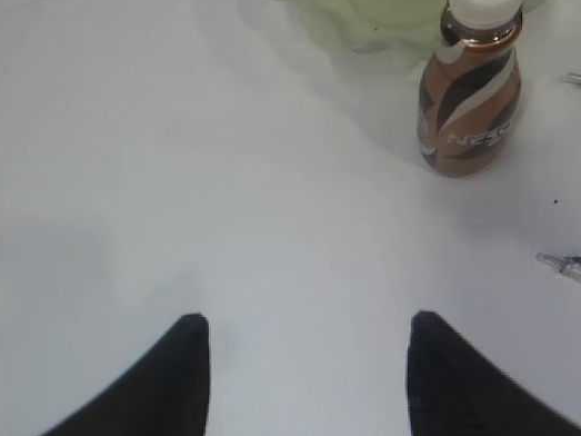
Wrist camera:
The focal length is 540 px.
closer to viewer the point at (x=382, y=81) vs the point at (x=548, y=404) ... the point at (x=548, y=404)
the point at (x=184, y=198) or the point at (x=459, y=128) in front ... the point at (x=459, y=128)
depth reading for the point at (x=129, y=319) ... 39.2cm
